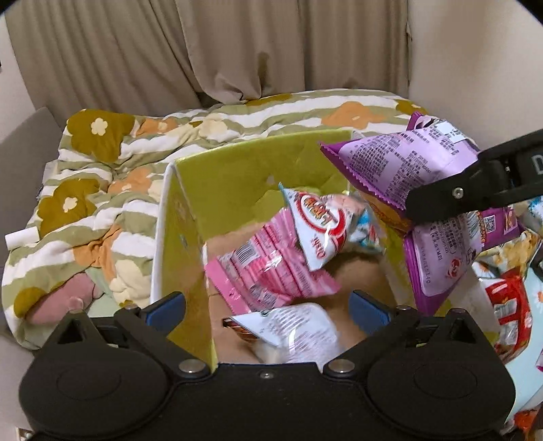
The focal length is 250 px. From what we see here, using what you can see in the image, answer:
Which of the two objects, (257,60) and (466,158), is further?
(257,60)

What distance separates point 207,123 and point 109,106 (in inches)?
26.76

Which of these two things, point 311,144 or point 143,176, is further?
point 143,176

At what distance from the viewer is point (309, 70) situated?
117.3 cm

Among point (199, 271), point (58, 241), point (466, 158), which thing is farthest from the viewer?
point (58, 241)

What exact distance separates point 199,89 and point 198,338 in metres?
1.26

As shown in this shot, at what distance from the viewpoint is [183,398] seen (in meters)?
0.05

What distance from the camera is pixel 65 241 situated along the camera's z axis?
1.728 ft

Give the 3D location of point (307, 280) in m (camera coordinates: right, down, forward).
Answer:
(0.039, 0.043, 0.240)

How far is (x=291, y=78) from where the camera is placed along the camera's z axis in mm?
1149

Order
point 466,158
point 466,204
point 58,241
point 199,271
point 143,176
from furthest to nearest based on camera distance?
1. point 143,176
2. point 58,241
3. point 199,271
4. point 466,158
5. point 466,204

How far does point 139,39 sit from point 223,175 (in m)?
1.16

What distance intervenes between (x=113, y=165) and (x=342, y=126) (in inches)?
36.32

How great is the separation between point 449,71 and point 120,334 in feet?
4.86

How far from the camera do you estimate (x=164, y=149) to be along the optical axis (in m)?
0.87

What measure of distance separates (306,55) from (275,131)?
2.129 ft

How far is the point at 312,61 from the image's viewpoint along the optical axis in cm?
113.0

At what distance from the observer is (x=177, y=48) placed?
88.9 centimetres

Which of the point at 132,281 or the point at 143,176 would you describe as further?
the point at 143,176

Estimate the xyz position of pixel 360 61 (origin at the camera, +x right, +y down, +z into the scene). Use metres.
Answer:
(0.525, -0.986, 1.099)

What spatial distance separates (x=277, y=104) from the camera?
1.00 meters

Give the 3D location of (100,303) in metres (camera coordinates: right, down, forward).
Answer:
(-0.442, 0.178, 0.550)

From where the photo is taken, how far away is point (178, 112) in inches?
45.91
